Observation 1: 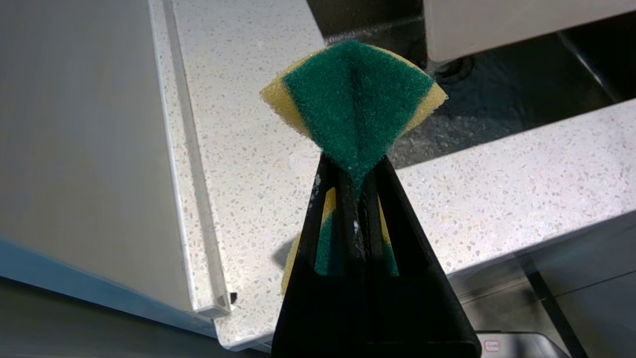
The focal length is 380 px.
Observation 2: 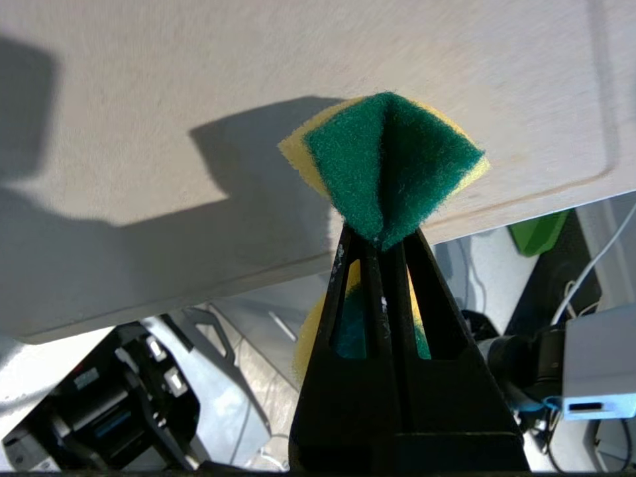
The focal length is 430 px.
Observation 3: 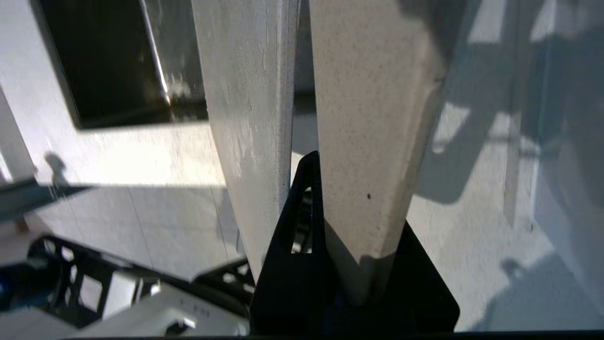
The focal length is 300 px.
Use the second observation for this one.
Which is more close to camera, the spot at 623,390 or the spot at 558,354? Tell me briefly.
Looks like the spot at 623,390.
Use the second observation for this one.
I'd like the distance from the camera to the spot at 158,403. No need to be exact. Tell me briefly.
The spot at 158,403 sits about 107 cm away.
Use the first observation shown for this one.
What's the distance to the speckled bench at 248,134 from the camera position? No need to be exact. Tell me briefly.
The camera is 37 cm from the speckled bench at 248,134.
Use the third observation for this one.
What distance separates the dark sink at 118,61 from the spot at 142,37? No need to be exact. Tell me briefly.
roughly 9 cm
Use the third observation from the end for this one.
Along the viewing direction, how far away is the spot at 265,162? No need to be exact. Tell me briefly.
36 cm, roughly.
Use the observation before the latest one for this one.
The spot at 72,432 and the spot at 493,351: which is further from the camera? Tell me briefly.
Looks like the spot at 72,432.
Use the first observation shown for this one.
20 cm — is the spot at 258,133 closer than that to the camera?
no
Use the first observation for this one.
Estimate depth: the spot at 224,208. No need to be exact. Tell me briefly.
The camera is 34 cm from the spot at 224,208.
